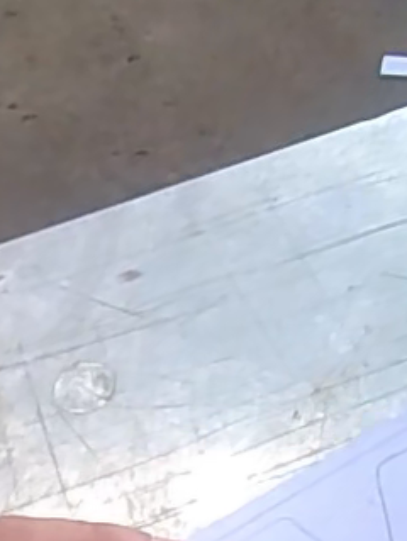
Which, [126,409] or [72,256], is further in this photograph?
[72,256]

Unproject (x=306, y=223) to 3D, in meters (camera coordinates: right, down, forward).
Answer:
(0.030, -0.014, 0.282)

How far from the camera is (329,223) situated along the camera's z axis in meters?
0.281

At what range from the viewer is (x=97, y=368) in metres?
0.261

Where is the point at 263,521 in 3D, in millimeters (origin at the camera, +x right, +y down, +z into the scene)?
(14, 59, 227)

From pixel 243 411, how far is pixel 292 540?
0.038m

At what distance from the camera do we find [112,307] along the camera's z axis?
272 millimetres

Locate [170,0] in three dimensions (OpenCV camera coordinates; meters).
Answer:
(-0.050, -0.424, 1.553)

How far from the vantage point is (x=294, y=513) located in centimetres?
22.7

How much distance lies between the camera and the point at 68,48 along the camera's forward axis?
154.0 cm

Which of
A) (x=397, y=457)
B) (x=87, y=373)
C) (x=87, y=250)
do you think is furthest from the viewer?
(x=87, y=250)

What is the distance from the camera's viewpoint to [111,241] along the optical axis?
0.287 meters

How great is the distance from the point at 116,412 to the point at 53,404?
17 mm

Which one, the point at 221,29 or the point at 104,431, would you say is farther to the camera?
the point at 221,29

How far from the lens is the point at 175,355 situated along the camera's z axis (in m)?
0.261

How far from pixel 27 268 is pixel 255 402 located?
7.9 cm

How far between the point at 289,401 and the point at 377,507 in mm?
37

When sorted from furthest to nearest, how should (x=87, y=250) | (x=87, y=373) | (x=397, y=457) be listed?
(x=87, y=250)
(x=87, y=373)
(x=397, y=457)

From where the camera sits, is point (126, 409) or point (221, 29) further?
point (221, 29)

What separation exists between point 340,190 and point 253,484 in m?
0.095

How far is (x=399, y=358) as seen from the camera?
0.251m

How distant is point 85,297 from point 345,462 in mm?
88

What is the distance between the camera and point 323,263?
274mm
